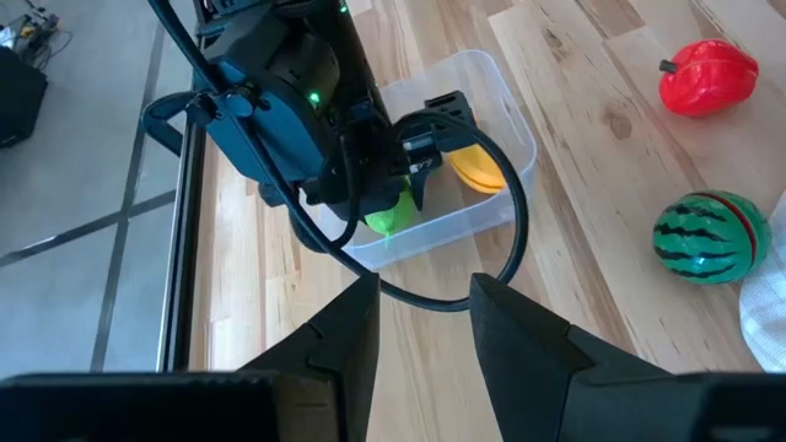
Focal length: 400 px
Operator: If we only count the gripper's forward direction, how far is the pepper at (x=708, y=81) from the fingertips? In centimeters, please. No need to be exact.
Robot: 22 centimeters
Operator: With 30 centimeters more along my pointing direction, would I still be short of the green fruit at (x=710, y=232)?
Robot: no
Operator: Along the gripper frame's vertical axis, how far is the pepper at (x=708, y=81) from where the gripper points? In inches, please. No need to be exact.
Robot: up by 2 inches
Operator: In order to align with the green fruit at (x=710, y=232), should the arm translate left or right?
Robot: right
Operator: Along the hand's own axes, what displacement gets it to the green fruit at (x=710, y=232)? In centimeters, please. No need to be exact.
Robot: right by 19 centimeters, down by 3 centimeters and forward by 14 centimeters
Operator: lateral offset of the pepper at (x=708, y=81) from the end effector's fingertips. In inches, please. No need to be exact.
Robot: right by 9 inches
